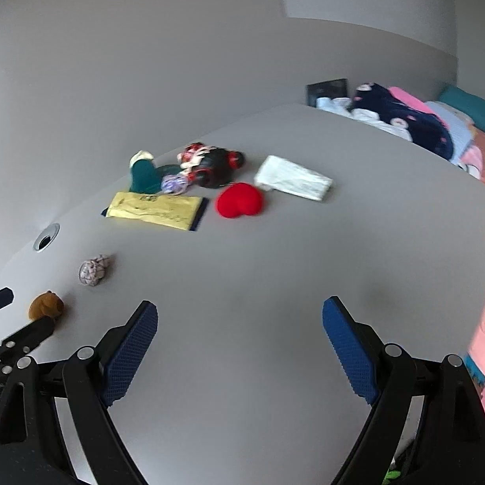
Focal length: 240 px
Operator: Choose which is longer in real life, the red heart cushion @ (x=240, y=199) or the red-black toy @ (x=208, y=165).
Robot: the red-black toy
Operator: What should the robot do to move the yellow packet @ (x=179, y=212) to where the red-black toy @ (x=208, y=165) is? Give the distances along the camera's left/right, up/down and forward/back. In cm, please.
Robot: 3.2cm right / 5.3cm up / 0.2cm back
